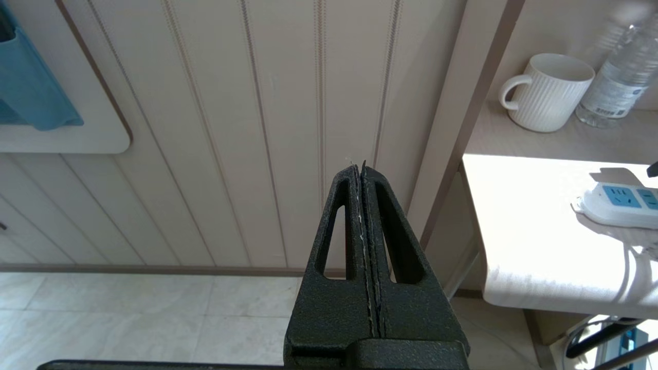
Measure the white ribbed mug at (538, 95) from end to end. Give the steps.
True size ≈ 12.6 cm
Endpoints: (520, 125), (565, 55)
Size in the image = √((565 − 520)² + (125 − 55)²) = 83 px
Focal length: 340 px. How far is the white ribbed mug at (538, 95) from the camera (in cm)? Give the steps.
Distance = focal length × true size ÷ size in the image = 340 × 12.6 ÷ 83 = 51.6 cm
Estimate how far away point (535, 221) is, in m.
0.418
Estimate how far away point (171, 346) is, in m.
0.981
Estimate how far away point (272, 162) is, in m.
0.766
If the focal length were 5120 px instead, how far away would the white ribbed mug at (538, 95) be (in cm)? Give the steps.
Distance = focal length × true size ÷ size in the image = 5120 × 12.6 ÷ 83 = 777.3 cm
